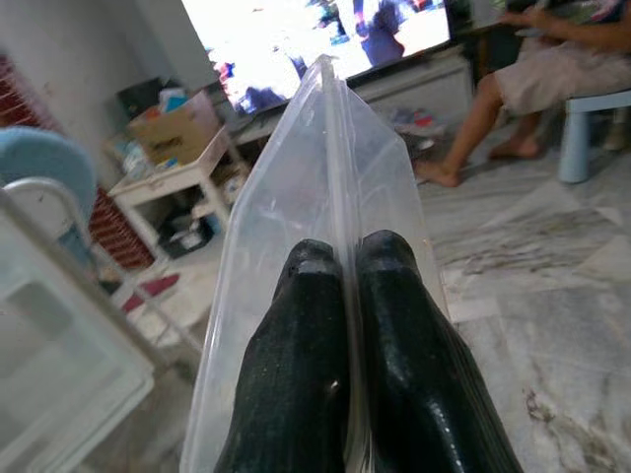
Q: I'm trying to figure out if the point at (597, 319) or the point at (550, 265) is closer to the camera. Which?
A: The point at (597, 319)
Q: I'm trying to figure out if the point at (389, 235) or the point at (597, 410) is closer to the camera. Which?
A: The point at (389, 235)
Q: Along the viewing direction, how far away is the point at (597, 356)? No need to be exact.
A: About 850 mm
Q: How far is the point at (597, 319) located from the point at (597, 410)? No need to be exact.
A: About 217 mm
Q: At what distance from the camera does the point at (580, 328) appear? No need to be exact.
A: About 906 mm
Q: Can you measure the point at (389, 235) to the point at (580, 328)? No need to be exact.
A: About 1024 mm
